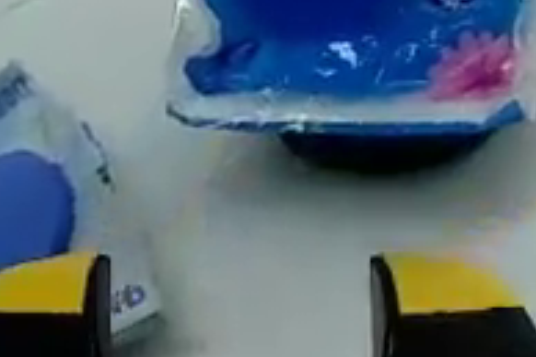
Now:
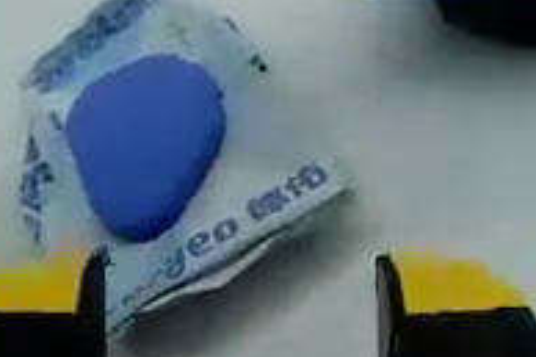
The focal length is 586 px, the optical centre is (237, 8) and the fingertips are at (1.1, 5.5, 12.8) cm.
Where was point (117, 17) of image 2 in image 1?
out of view
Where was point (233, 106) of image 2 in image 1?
[81, 212]
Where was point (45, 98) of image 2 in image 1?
out of view
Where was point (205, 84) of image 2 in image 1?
[60, 186]
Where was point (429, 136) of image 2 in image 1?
[249, 264]
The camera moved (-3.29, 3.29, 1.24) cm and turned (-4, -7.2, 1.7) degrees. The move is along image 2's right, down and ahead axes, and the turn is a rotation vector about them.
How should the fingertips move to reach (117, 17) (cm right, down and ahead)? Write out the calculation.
In image 1: out of view, so can't triangulate
Estimated depth ≈ 33.2 cm
Right of the camera = (x − centre x) × depth ÷ focal length = (117 − 237) × 33.2 ÷ 586 = -6.8 cm
Down from the camera = (y − centre y) × depth ÷ focal length = (17 − 8) × 33.2 ÷ 586 = 0.5 cm
From the fingertips = (right, down, depth) − fingertips = (-6.8, 0.5, 33.2) − (1.1, 5.5, 12.8) = (-7.9, -5.0, 20.4) cm
If I closed now, would that point be between the fingertips? no
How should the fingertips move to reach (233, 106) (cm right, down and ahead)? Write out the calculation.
In image 1: (81, 212)
Lens distortion: too large to triangulate
Estimated depth ≈ 23.8 cm
Right of the camera = (x − centre x) × depth ÷ focal length = (233 − 237) × 23.8 ÷ 586 = -0.2 cm
Down from the camera = (y − centre y) × depth ÷ focal length = (106 − 8) × 23.8 ÷ 586 = 4.0 cm
From the fingertips = (right, down, depth) − fingertips = (-0.2, 4.0, 23.8) − (1.1, 5.5, 12.8) = (-1.3, -1.5, 11.0) cm
If I closed now, would that point be between the fingertips? no
